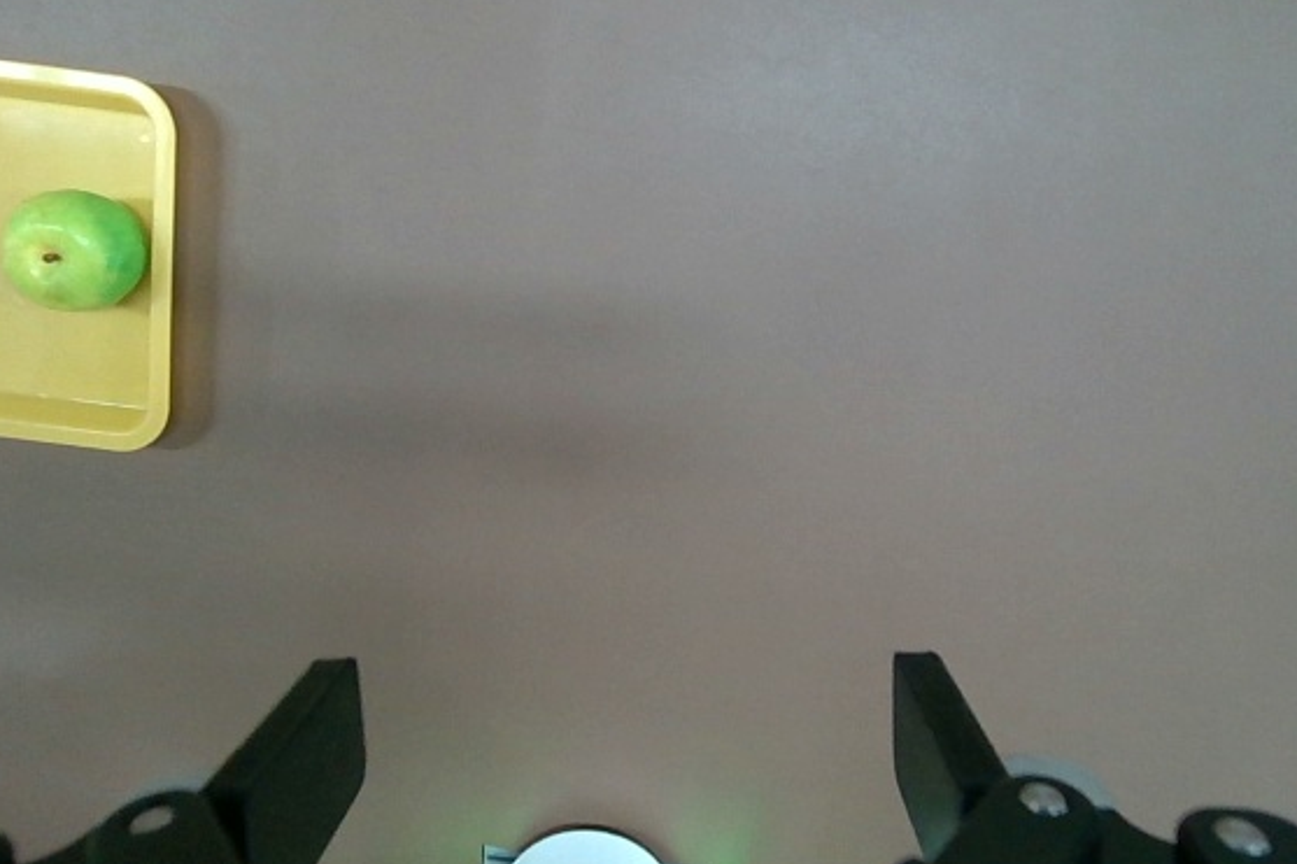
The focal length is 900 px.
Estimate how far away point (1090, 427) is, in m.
0.664
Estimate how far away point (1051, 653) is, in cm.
69.8
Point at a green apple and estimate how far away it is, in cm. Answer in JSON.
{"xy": [73, 245], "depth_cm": 58.0}
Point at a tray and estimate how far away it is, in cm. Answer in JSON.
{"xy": [33, 373], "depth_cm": 66.5}
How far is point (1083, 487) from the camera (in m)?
0.673
